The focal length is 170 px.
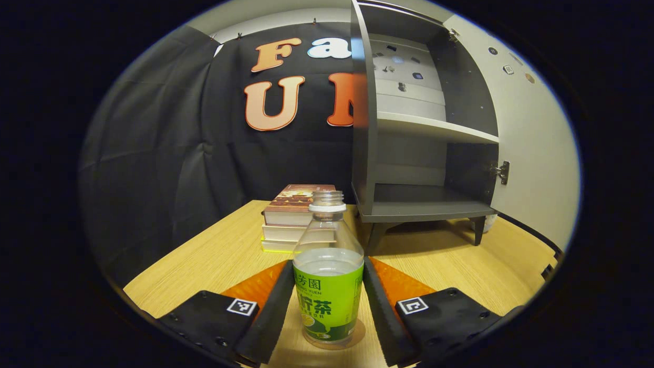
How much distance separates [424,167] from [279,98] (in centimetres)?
68.4

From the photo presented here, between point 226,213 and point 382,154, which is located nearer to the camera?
point 382,154

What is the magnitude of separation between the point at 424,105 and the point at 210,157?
0.99 meters

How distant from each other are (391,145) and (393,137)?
2.8cm

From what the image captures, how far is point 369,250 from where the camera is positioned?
1.081ft

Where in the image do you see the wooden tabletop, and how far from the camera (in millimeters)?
[223, 258], 303 millimeters

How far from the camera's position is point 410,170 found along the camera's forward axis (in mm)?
508

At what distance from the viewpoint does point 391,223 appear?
309 mm

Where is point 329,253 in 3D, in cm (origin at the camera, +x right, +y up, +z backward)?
(0.2, -5.8, -11.5)

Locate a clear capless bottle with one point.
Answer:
(329, 290)

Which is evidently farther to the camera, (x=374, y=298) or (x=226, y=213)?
(x=226, y=213)

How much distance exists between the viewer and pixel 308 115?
0.66 m

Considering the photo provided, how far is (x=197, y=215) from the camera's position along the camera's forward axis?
0.63 meters

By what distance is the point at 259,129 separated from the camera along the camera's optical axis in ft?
2.29

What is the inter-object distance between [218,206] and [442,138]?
1036 millimetres

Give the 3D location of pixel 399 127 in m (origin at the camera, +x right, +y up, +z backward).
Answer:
(0.153, 0.137, -0.314)

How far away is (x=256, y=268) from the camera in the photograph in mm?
289

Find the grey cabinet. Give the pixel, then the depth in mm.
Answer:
(423, 206), 317 mm

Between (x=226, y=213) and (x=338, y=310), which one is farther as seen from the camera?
(x=226, y=213)

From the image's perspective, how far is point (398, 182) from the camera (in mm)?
520
